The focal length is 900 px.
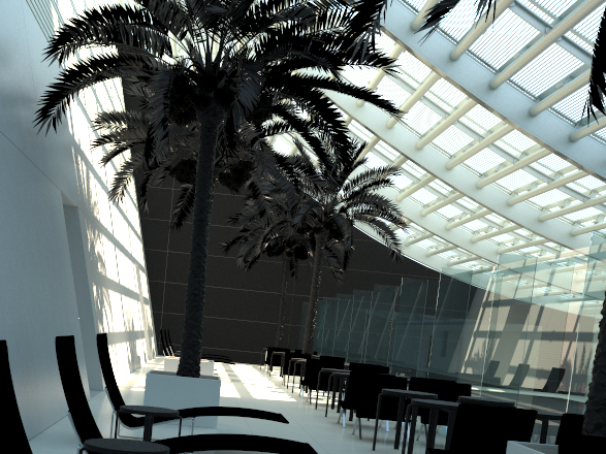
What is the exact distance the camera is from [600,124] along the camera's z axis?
1801cm

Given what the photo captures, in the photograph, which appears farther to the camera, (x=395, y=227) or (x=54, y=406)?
(x=395, y=227)

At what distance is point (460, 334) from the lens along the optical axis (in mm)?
15014

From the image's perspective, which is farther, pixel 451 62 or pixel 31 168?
pixel 451 62

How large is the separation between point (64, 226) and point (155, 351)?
21434mm

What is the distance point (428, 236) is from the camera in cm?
3379

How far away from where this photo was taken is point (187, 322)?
1231cm

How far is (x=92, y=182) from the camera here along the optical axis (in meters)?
19.4

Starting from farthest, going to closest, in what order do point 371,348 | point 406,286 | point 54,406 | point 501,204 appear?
point 501,204 → point 371,348 → point 406,286 → point 54,406

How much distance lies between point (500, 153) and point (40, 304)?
14.3m

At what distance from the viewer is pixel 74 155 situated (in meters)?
16.9

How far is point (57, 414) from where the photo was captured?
10.6 meters

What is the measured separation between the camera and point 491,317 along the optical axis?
40.0ft

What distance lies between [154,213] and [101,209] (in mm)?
16420

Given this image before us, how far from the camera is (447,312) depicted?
49.3 feet

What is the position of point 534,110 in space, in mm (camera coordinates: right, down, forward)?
(4464, -2141, 19071)

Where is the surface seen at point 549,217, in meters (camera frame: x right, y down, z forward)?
(6.37, -0.16, 24.76)

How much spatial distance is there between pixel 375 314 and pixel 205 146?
9.09 meters

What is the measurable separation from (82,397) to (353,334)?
16.7m

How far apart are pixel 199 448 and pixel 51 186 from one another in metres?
7.66

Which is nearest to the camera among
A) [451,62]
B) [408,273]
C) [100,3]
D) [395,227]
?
[451,62]

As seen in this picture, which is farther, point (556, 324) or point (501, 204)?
point (501, 204)

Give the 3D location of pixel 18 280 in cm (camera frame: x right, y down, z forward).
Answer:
(-305, 53, 960)
